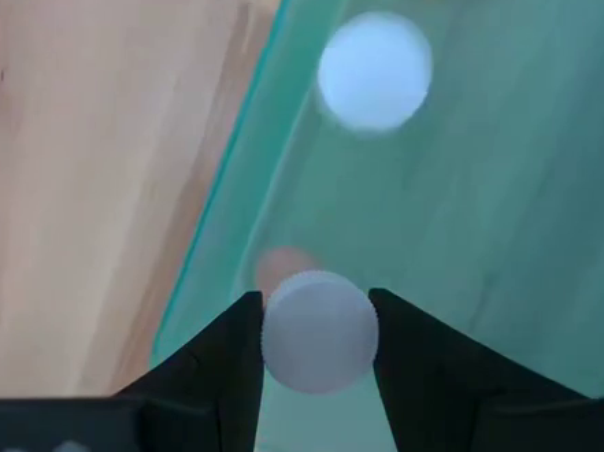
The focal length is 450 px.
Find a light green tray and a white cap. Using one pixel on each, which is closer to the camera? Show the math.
Light green tray: at (518, 212), depth ~ 16.6 cm
White cap: at (319, 336), depth ~ 9.1 cm
Comparison: 9.1 < 16.6
Closer to the camera: white cap
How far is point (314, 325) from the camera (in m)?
0.091
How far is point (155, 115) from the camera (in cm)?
17.7
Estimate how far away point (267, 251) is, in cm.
18.0
